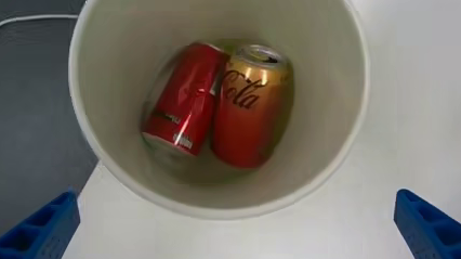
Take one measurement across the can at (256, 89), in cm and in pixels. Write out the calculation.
Physical span ≈ 12.4 cm
Edges: (238, 166), (267, 48)
Span in pixels = √((267 - 238)² + (166 - 48)²) = 122 px
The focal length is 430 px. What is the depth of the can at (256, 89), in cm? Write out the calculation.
Depth = focal length × physical span / span in pixels = 430 × 12.4 / 122 = 43.7 cm
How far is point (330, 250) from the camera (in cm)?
49.3
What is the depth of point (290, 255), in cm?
48.7
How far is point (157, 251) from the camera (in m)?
0.47
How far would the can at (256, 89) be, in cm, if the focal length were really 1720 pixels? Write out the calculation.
Depth = focal length × physical span / span in pixels = 1720 × 12.4 / 122 = 174.8 cm
